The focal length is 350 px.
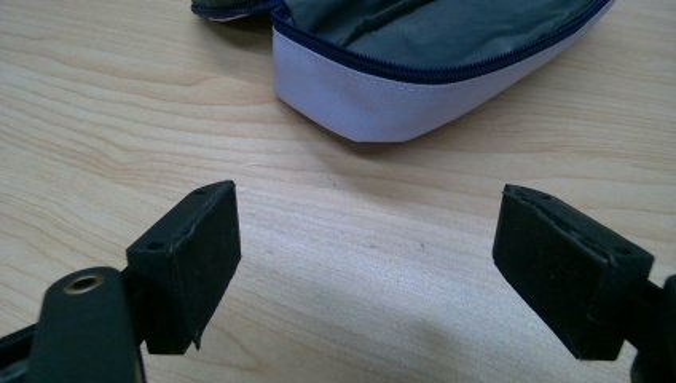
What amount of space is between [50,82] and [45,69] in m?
0.02

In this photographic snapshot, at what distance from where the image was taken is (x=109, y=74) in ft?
0.69

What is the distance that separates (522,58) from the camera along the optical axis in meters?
0.14

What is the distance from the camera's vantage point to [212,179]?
0.16 meters

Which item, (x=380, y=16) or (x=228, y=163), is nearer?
(x=228, y=163)

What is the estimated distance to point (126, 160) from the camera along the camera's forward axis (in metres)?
0.17

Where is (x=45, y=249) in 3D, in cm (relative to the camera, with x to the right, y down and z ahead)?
(-12.2, 2.5, 14.4)

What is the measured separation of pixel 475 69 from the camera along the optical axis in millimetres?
127

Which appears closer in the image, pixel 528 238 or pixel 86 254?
pixel 528 238

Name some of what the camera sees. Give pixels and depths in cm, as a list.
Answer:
- pencil case (415, 72): 12.3 cm

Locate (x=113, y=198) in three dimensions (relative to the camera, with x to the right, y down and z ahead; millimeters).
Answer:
(-102, 3, 158)

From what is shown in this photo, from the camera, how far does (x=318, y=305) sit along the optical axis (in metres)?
0.13

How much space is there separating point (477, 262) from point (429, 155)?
0.06 metres

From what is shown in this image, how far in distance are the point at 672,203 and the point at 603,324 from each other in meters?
0.13

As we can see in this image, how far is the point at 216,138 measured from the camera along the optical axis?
178 millimetres

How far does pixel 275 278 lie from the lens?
0.443ft

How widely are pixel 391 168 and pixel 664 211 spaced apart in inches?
4.66
